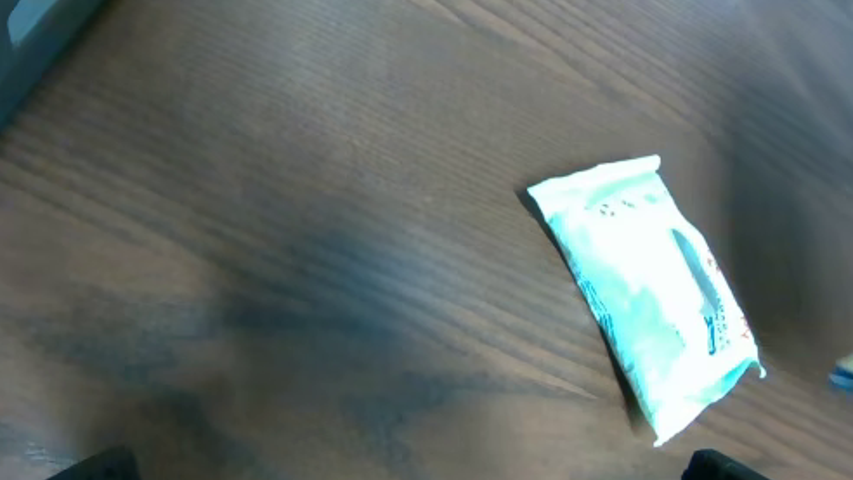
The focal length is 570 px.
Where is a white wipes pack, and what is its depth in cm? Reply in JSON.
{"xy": [651, 281], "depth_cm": 24.4}
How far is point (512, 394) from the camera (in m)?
0.23
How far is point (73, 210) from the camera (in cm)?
18.5
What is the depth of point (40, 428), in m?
0.16
